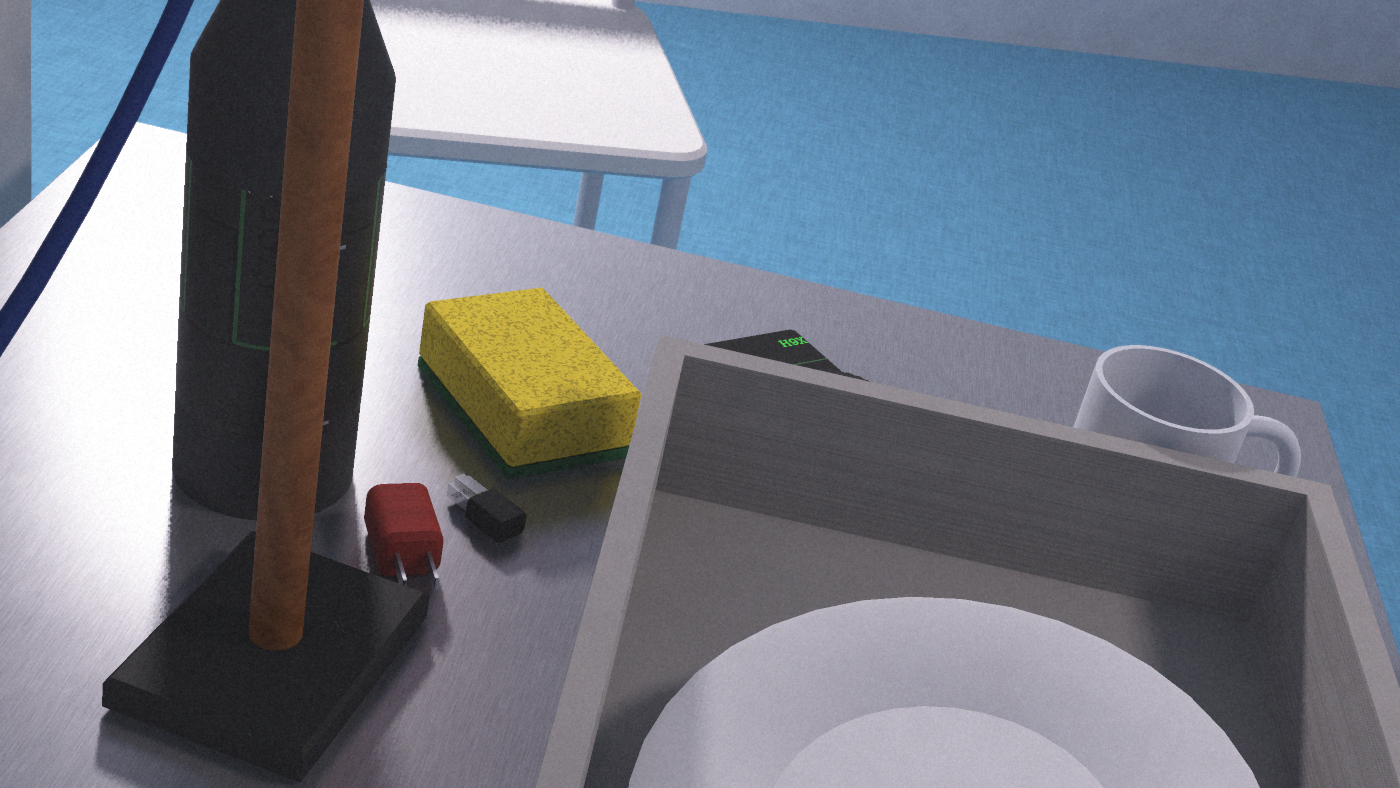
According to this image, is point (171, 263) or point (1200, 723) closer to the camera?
point (1200, 723)

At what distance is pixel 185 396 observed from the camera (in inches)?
28.67

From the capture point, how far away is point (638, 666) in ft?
2.323

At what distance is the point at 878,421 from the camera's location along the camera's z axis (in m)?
0.781

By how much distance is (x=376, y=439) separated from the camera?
0.810 metres

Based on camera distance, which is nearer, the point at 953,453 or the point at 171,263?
the point at 953,453

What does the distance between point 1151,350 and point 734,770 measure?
33.2 centimetres

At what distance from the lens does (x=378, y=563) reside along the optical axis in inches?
28.52

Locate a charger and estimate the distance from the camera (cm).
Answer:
(404, 531), 72.0 cm

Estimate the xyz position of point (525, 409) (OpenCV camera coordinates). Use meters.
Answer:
(-0.076, 0.007, 0.786)

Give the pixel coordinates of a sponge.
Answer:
(527, 382)

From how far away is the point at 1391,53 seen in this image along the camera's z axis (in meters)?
3.865

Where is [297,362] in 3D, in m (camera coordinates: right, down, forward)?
(-0.133, -0.010, 0.594)

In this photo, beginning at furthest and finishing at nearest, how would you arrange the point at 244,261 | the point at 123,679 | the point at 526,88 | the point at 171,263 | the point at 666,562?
1. the point at 526,88
2. the point at 171,263
3. the point at 666,562
4. the point at 244,261
5. the point at 123,679

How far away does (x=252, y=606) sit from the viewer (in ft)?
2.144

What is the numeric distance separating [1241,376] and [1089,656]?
2.059 meters

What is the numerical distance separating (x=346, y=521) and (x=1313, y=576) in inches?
15.88

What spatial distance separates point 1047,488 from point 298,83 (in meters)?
0.391

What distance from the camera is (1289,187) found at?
3.292m
